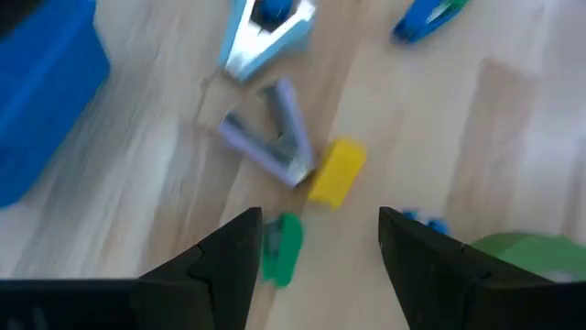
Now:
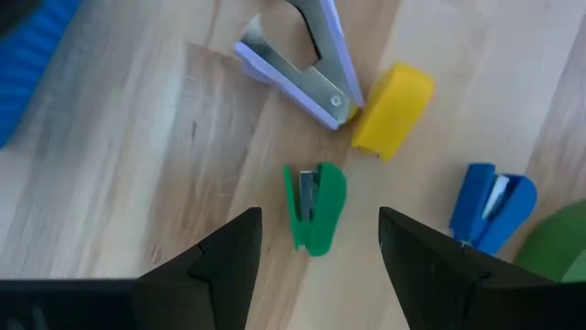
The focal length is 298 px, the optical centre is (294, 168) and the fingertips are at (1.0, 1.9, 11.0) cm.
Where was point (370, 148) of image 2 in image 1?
[321, 199]
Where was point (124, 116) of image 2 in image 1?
[125, 175]
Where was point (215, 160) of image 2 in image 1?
[198, 211]
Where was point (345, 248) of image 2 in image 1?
[305, 280]
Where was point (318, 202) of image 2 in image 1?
[281, 244]
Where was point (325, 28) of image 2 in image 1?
[287, 112]
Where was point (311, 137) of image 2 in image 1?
[275, 193]
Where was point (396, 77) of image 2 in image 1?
[338, 148]
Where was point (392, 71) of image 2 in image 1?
[335, 144]
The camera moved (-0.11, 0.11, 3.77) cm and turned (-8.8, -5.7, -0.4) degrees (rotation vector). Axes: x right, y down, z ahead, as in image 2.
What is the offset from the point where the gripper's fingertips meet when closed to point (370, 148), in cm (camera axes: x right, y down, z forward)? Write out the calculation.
Match in image 1: (321, 199)
Lens distortion: small
Corrected for the turn = (321, 199) rotated by (8.8, 5.7, 0.4) degrees = (351, 153)
Shift in x = 351 - 370 = -19 px
Pixels from centre = 351 - 294 = 57 px
Depth = (focal length * move right - pixels from centre * move ahead) / shift = (298 * (-0.11) - 57 * 3.77) / (-19) = (-32.78 - 214.89) / (-19) = -247.67 / (-19) = 13.0 cm
Right of the camera = (x - centre x) * depth / focal length = (370 - 294) * 13.0 / 298 = 3.3 cm
Down from the camera = (y - centre y) * depth / focal length = (148 - 168) * 13.0 / 298 = -0.9 cm
Offset = (right, down, depth) - fingertips = (3.3, -0.9, 13.0) - (1.0, 1.9, 11.0) = (2.3, -2.8, 2.0) cm
Would closing now pinch that exact spot? no
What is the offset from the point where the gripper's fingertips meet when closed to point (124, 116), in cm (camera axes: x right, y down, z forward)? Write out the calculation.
Match in image 1: (125, 175)
Lens distortion: small
Corrected for the turn = (125, 175) rotated by (8.8, 5.7, 0.4) degrees = (161, 129)
Shift in x = 161 - 124 = 37 px
Pixels from centre = 161 - 294 = -133 px
Depth = (focal length * move right - pixels from centre * move ahead) / shift = (298 * (-0.11) - (-133) * 3.77) / 37 = (-32.78 - (-501.41)) / 37 = 468.63 / 37 = 12.7 cm
Right of the camera = (x - centre x) * depth / focal length = (124 - 294) * 12.7 / 298 = -7.2 cm
Down from the camera = (y - centre y) * depth / focal length = (116 - 168) * 12.7 / 298 = -2.2 cm
Offset = (right, down, depth) - fingertips = (-7.2, -2.2, 12.7) - (1.0, 1.9, 11.0) = (-8.2, -4.1, 1.7) cm
Would closing now pinch that exact spot? no
